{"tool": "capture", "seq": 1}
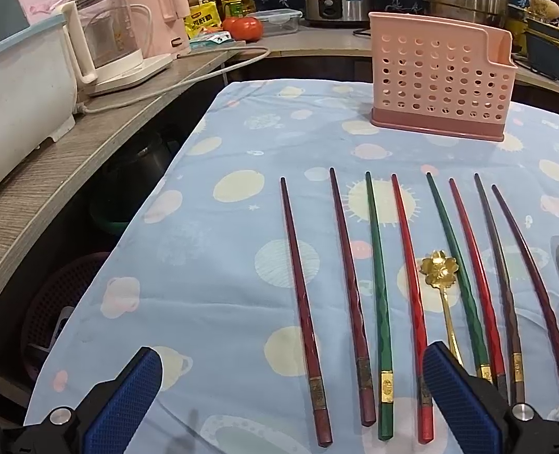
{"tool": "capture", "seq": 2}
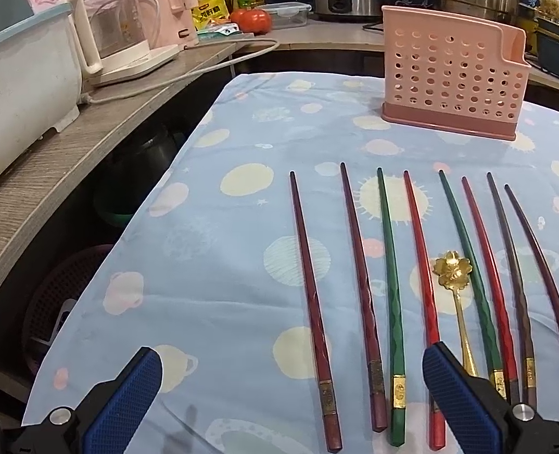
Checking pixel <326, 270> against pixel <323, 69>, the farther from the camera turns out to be pixel <323, 69>.
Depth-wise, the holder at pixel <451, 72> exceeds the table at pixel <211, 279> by 2.9 in.
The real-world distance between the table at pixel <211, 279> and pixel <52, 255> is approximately 21.2 in.
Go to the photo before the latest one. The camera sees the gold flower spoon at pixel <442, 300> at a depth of 7.6 in.
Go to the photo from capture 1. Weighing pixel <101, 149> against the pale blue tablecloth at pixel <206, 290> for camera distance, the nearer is the pale blue tablecloth at pixel <206, 290>.
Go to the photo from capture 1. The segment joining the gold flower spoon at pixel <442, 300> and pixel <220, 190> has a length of 8.9 in.
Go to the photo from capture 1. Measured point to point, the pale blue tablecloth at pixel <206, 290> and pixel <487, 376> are 7.8 in apart.
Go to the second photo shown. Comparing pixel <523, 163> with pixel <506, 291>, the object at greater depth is pixel <523, 163>.
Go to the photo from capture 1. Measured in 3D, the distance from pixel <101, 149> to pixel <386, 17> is 13.7 in.
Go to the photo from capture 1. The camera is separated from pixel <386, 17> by 11.2 in.
